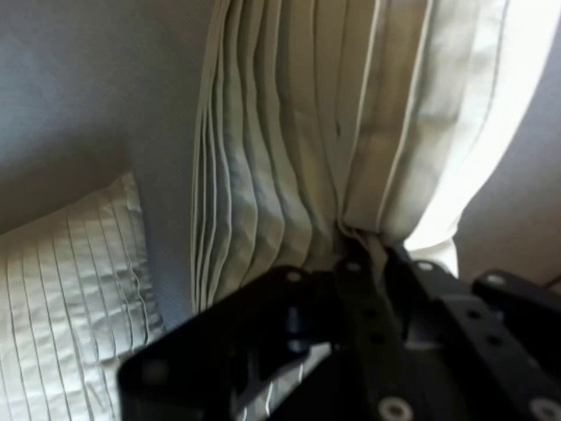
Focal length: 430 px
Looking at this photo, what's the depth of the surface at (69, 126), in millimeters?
420 millimeters
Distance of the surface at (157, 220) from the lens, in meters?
0.445 meters
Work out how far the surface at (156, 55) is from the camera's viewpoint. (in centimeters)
41.4 centimeters
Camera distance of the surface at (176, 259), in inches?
17.9 inches
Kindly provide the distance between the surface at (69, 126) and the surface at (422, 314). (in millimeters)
405 millimeters
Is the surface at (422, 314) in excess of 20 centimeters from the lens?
nope
